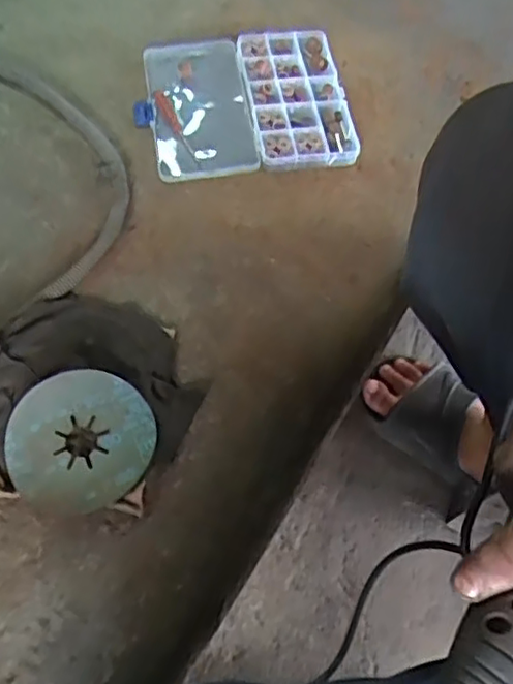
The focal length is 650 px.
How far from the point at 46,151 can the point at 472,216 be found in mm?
413

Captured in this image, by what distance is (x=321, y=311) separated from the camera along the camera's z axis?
0.570 m

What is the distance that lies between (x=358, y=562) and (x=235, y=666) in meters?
0.165

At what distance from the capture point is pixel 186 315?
56.0 cm

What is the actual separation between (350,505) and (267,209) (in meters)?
0.343

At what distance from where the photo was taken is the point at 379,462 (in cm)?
75.1

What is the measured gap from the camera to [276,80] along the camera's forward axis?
679 mm

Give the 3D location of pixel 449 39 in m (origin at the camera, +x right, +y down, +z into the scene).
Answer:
(0.207, -0.325, 0.699)

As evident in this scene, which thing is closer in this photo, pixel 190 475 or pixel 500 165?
pixel 500 165

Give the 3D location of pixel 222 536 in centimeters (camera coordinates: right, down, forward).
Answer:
(-2.5, 14.5, 49.0)

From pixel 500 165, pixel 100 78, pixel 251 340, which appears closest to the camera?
pixel 500 165

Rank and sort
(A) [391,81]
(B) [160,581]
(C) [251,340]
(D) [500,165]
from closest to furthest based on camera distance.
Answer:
(D) [500,165], (B) [160,581], (C) [251,340], (A) [391,81]

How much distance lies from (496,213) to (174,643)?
0.365 meters

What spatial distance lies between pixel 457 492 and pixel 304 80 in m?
0.484

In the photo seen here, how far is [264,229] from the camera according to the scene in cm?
61.0

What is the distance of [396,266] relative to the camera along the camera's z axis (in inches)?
23.91

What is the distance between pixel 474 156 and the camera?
0.426m

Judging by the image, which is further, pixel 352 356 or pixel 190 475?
pixel 352 356

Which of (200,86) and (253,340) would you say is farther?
(200,86)

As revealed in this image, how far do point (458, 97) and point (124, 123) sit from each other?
34.8 centimetres

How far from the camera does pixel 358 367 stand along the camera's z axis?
1.880 feet

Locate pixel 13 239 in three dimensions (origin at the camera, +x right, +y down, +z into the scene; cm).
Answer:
(-21.8, -9.2, 57.8)

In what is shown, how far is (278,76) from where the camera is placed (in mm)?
683
